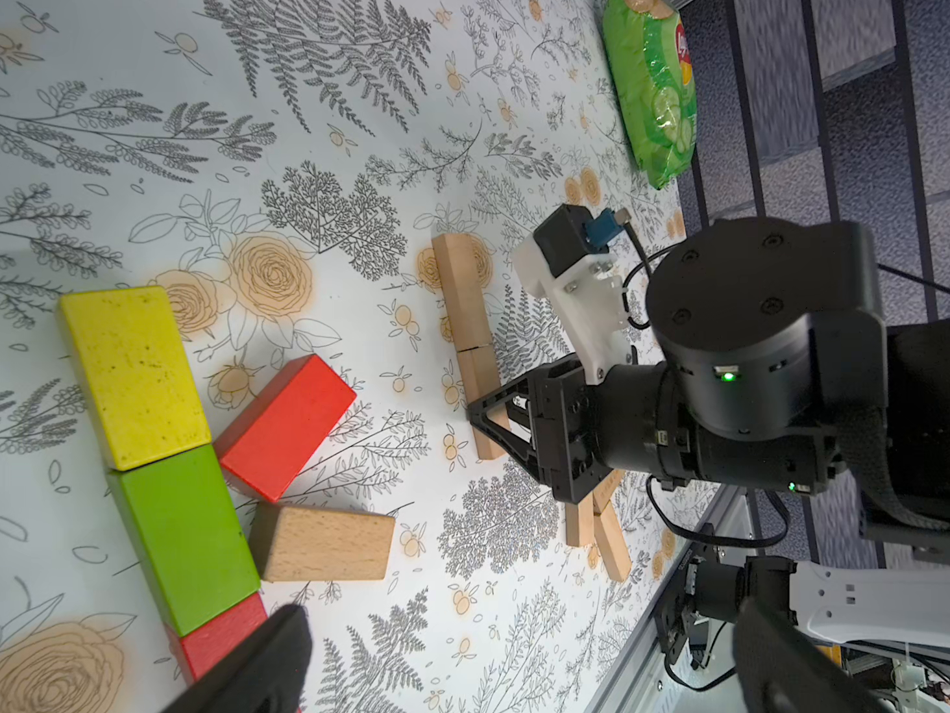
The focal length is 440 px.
In gripper terms, how much left/right and up/down until the tool tip points at the yellow block at (117, 326) in cm?
Answer:
14.0 left; 3.3 up
Is the fingertip distance to the green painted brick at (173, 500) shorter than 34 centimetres?
Answer:
yes
With respect to the gripper, is the tan block at (307, 543) located on the left or on the right?
Answer:
left
Depth to the tan block at (307, 543), please. Give it in cm. Just the number.
Answer:
19.6
How far away does the yellow block at (117, 326) sit from the point where this was shot in cm? Just the number.
Answer:
15.4
